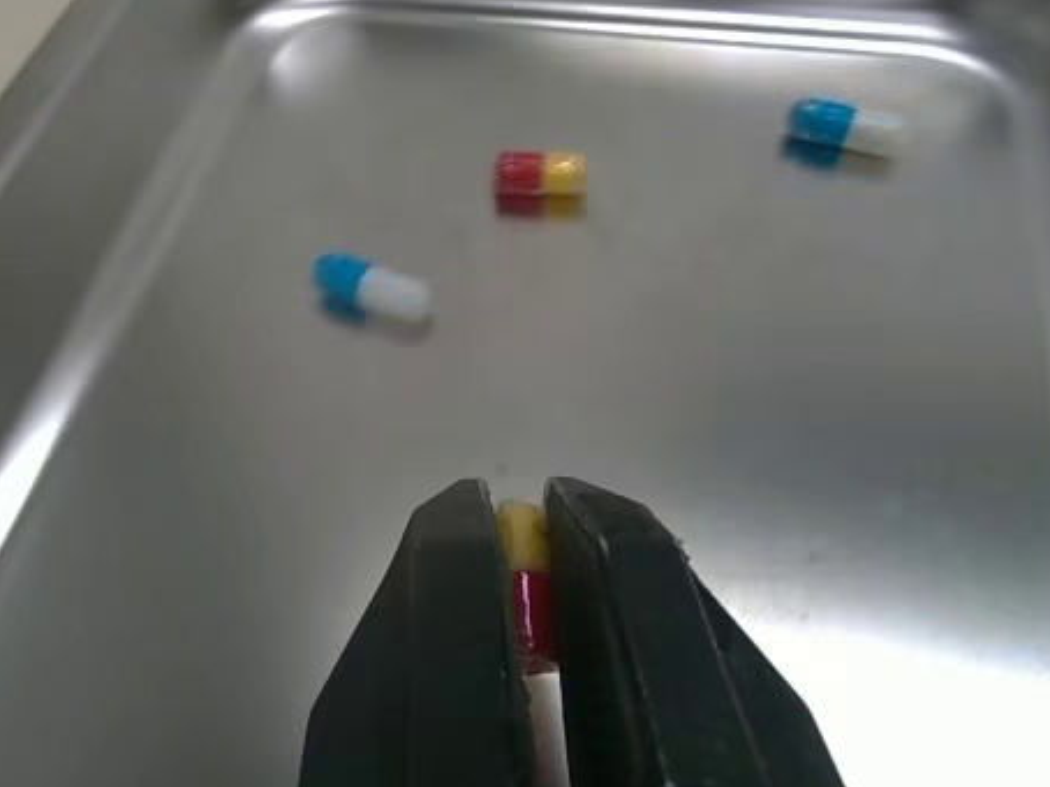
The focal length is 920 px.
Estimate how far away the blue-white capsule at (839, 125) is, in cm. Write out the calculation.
Physical size ≈ 2.2 cm
Edges: (789, 116), (902, 138)
Size in pixels = sqrt((902 - 789)^2 + (138 - 116)^2) = 115 px
Depth = focal length * physical size / size in pixels = 920 * 2.2 / 115 = 17.6 cm
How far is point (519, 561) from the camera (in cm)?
9.2
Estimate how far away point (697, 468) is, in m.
0.138
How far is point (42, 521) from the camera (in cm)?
14.5
